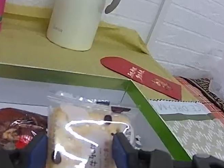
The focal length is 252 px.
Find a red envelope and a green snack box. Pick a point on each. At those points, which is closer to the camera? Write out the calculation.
Red envelope: pixel (141, 77), depth ≈ 63.7 cm
Green snack box: pixel (48, 72), depth ≈ 37.0 cm
Compare the depths: 37.0 < 63.7
Closer: green snack box
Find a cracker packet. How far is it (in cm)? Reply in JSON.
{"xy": [87, 140], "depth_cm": 15.3}
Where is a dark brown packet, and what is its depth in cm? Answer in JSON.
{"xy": [11, 126], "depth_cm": 30.8}
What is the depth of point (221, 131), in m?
0.518
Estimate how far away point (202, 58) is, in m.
1.049
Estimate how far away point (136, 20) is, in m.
0.836
